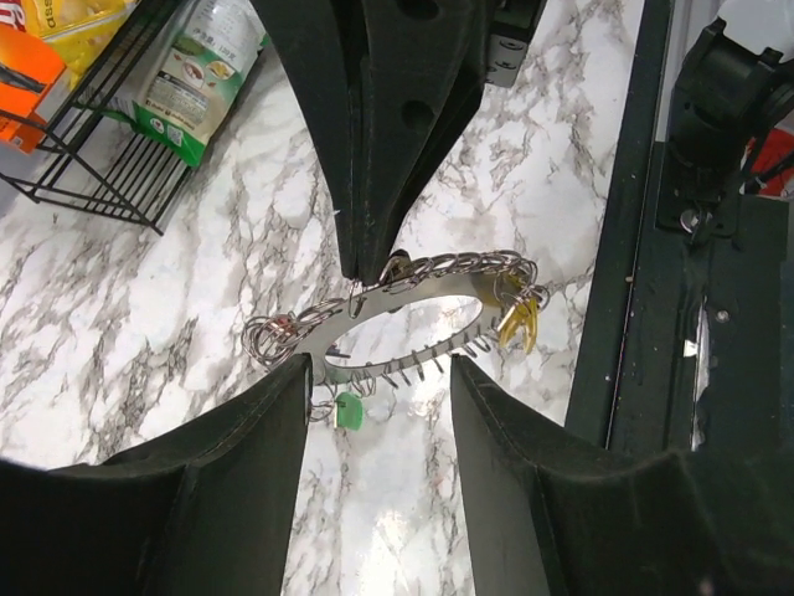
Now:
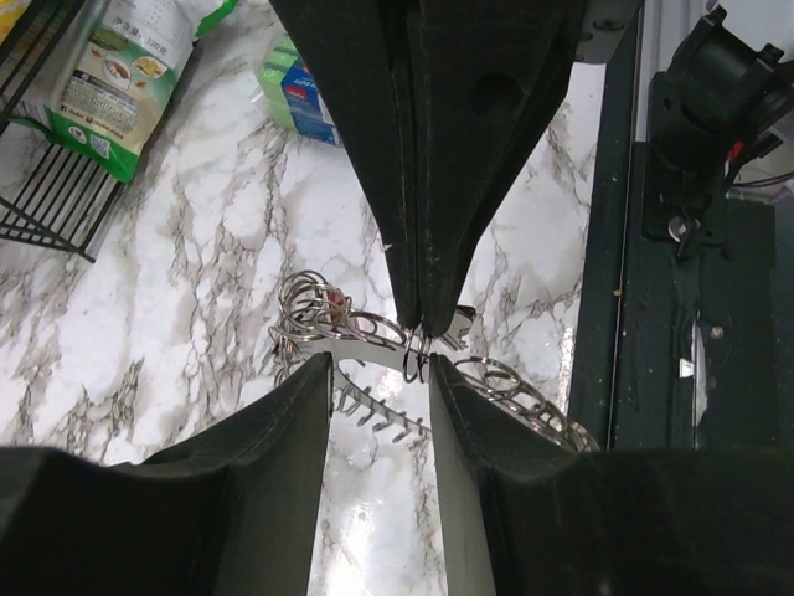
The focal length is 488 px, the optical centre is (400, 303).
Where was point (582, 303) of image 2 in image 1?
[593, 286]
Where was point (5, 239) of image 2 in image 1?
[92, 213]
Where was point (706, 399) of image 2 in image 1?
[708, 377]
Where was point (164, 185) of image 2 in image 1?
[225, 172]
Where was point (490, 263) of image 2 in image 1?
[509, 247]
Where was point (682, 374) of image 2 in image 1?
[686, 353]
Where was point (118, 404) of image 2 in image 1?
[174, 354]
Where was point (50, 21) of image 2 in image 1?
[145, 30]
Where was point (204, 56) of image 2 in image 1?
[266, 64]
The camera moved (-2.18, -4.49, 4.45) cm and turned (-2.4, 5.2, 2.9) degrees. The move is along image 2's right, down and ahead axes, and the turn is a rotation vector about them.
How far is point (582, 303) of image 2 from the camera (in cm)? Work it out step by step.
Same point in image 1: (593, 286)
Lens distortion: small
With the camera's turn undone = (593, 286) rotated by (2.4, -5.2, -2.9) degrees = (542, 258)
Shift in y = 258 − 303 = -45 px
Pixels from centre = 258 − 303 = -45 px
Depth = (focal length × move down − pixels from centre × move ahead) / shift = (488 × (-4.49) − (-45) × 4.45) / (-45) = (-2191.12 − (-200.25)) / (-45) = -1990.87 / (-45) = 44.2 cm
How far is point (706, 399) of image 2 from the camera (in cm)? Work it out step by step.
Same point in image 1: (708, 377)
Lens distortion: small
With the camera's turn undone = (708, 377) rotated by (2.4, -5.2, -2.9) degrees = (651, 339)
Shift in y = 339 − 399 = -60 px
Pixels from centre = 339 − 303 = 36 px
Depth = (focal length × move down − pixels from centre × move ahead) / shift = (488 × (-4.49) − 36 × 4.45) / (-60) = (-2191.12 − 160.2) / (-60) = -2351.32 / (-60) = 39.2 cm
